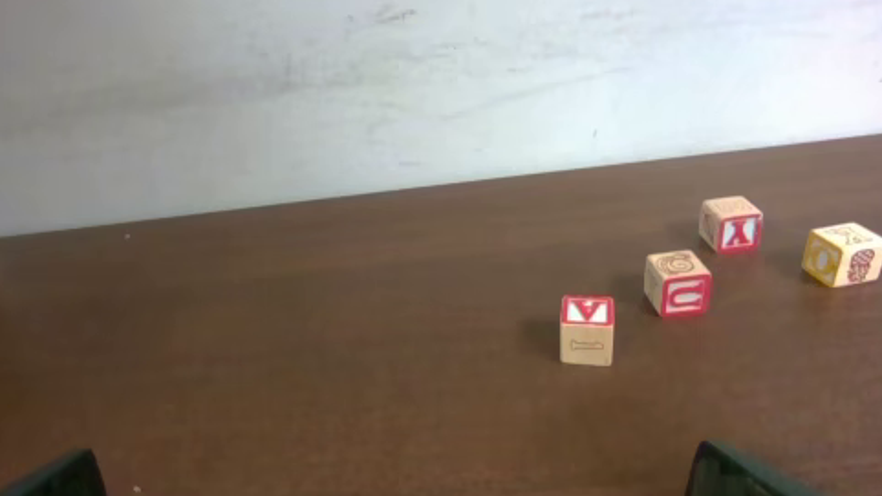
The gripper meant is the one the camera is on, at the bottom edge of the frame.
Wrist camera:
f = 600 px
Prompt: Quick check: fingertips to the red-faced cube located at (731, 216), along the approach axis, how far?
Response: 331 mm

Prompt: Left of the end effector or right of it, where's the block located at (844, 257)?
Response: Right

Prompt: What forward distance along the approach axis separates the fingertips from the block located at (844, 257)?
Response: 270 mm

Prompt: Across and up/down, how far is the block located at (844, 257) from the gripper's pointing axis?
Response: Right: 285 mm, then down: 88 mm

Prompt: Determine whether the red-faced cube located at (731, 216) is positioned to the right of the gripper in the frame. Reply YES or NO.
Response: YES

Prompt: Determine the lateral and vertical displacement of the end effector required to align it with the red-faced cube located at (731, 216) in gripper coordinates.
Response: Right: 241 mm, then down: 84 mm

